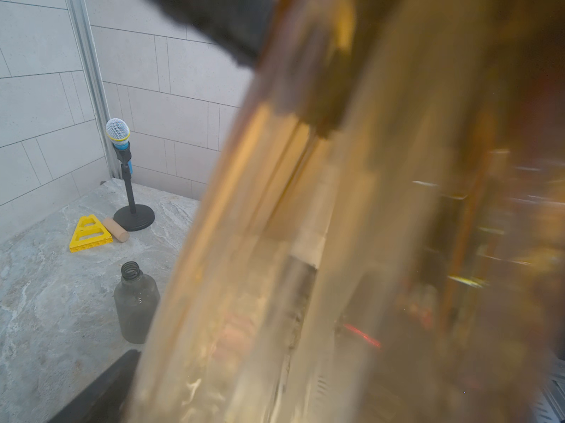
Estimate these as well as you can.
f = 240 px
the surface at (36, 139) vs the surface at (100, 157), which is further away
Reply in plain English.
Looks like the surface at (100, 157).
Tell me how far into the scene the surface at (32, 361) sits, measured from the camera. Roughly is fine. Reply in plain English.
Looks like 0.33 m.
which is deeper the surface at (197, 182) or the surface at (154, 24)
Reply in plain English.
I'd go with the surface at (197, 182).
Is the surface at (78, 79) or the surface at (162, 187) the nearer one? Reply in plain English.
The nearer one is the surface at (78, 79).
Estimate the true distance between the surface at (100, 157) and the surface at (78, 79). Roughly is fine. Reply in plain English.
Approximately 0.22 m.
